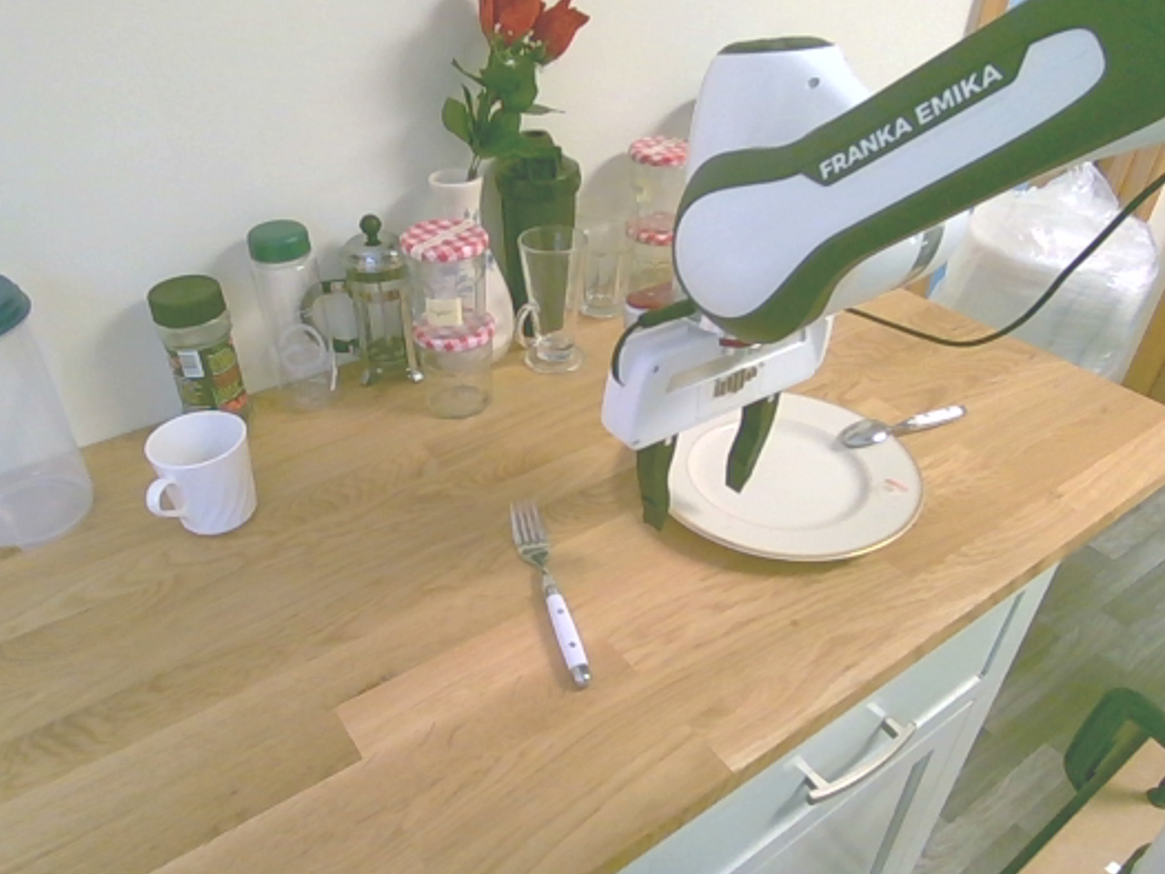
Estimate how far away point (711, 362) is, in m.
0.61
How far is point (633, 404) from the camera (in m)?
0.58
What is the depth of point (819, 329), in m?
0.65
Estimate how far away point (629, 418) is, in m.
0.59
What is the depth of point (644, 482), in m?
0.68
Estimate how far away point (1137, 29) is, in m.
0.30
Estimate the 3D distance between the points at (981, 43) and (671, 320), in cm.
26.8
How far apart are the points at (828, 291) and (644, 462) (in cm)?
26.2
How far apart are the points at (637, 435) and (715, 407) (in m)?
0.07
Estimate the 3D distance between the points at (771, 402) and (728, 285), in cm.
26.7
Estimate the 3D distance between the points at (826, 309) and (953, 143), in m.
0.11
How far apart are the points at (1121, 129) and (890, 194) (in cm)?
8.3
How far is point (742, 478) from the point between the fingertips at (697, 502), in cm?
4.3
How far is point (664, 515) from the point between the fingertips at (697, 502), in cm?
4.9
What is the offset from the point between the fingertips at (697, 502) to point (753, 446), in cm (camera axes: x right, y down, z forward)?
4.2, -4.5, -1.5
